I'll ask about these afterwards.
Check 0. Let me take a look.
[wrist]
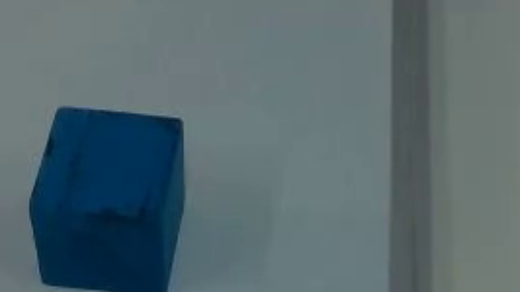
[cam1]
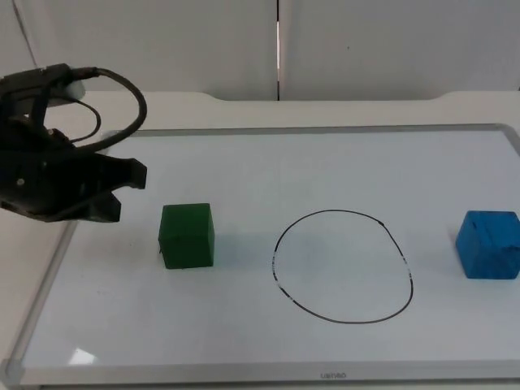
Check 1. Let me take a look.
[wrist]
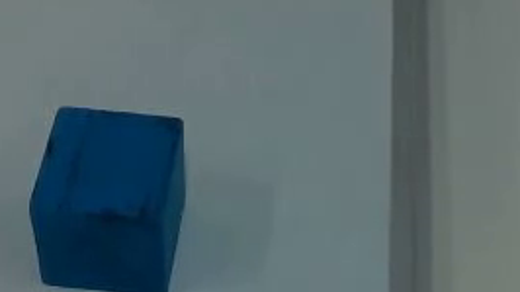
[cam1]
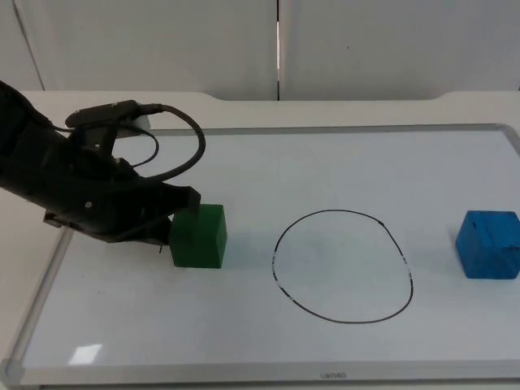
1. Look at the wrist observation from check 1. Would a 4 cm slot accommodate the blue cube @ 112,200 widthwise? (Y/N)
N
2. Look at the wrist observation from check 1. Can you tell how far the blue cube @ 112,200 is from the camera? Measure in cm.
42.5 cm
